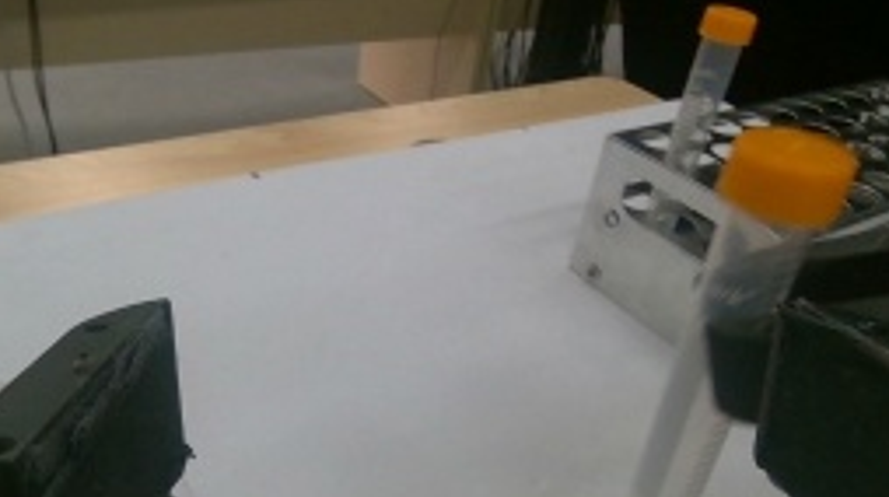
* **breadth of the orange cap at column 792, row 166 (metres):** 0.020
